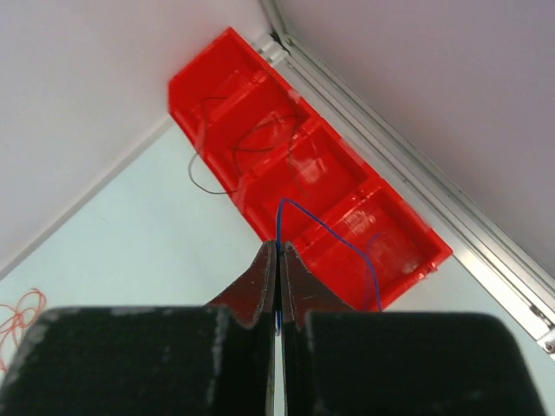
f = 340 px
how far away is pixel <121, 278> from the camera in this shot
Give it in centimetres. 59.3
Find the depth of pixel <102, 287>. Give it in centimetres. 60.2
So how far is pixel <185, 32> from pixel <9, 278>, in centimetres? 59.4
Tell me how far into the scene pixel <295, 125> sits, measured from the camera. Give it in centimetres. 54.1
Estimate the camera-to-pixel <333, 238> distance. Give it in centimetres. 47.1
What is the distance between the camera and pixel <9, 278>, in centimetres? 67.5
